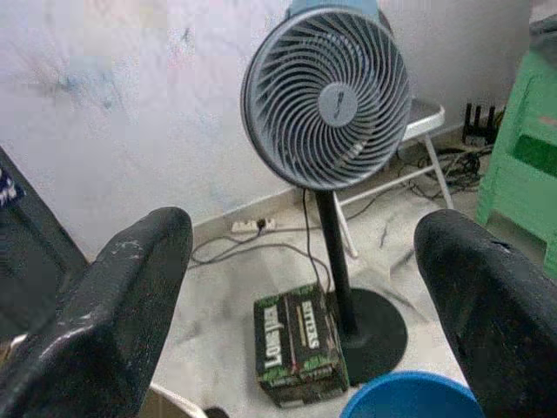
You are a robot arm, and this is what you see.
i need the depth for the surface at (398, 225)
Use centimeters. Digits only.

120.7

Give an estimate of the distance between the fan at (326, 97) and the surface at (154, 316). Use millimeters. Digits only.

467

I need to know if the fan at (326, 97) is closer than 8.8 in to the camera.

Nope.

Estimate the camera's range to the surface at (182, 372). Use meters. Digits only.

0.950

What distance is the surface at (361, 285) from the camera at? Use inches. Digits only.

41.1

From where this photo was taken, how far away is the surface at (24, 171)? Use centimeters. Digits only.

110.1

